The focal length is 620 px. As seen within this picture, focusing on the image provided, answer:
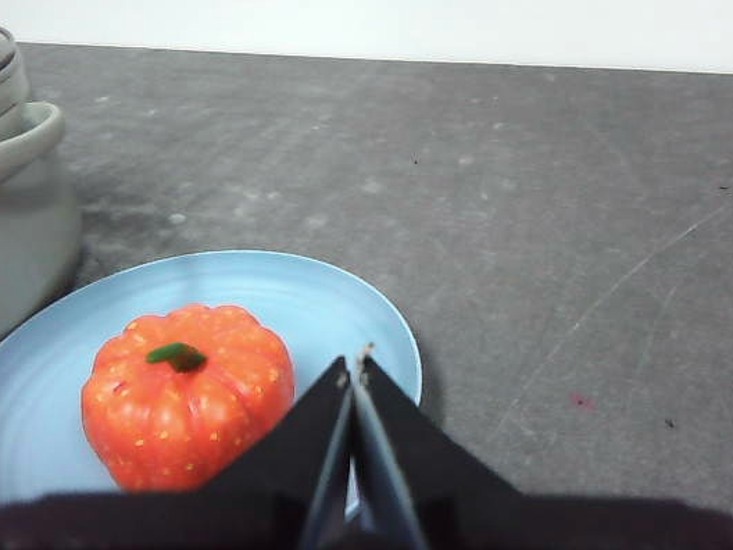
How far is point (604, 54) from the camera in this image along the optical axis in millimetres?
694

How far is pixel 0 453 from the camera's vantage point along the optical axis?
26.5 centimetres

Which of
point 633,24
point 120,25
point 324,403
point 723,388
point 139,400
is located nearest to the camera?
point 324,403

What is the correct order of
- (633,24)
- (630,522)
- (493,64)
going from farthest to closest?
(493,64)
(633,24)
(630,522)

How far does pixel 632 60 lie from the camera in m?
0.689

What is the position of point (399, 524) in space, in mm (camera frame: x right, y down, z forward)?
(4, 33, 84)

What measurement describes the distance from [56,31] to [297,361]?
79.4cm

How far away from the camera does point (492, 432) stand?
0.279 m

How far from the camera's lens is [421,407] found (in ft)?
0.960

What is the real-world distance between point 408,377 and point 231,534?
228 millimetres

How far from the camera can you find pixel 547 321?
0.339 meters

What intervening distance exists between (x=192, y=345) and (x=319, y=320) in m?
0.100

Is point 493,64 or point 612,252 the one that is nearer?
point 612,252

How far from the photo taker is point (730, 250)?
38.8 centimetres

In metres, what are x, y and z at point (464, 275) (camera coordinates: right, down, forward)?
(0.059, 0.000, 0.376)

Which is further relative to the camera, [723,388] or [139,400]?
[723,388]

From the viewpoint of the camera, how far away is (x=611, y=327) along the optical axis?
13.14 inches

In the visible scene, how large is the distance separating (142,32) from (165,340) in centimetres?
72.7

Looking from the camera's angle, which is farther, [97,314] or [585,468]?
[97,314]

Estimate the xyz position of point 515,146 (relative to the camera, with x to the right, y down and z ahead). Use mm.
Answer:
(126, -109, 529)

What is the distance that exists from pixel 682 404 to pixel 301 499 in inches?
10.38

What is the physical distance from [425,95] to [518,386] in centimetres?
42.1

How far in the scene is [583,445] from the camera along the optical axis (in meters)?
0.272
